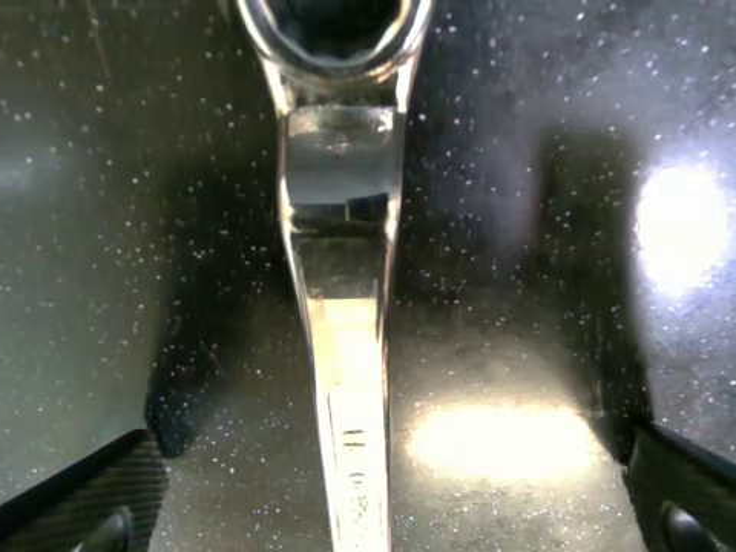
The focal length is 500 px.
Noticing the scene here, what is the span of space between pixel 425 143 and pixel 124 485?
8.0 cm

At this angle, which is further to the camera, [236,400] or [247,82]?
[236,400]

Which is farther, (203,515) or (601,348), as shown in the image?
(203,515)

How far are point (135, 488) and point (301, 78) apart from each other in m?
0.080

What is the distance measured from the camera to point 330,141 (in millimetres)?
69

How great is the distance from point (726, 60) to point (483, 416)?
68 mm

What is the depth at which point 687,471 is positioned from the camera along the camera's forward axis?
7.4cm

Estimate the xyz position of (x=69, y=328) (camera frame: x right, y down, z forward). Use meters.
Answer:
(-0.053, 0.009, 0.089)

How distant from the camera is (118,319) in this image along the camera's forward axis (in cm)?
8.8

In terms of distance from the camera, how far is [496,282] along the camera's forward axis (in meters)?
0.081

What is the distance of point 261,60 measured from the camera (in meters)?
0.066

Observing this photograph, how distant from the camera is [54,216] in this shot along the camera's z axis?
80 mm

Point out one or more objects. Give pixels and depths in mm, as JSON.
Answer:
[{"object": "wrench", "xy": [339, 244], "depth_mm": 76}]

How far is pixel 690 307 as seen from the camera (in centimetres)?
8.1

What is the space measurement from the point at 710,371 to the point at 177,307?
95mm

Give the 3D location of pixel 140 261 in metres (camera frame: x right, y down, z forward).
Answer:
(-0.037, -0.002, 0.082)

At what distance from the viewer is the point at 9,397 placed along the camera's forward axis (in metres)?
0.097
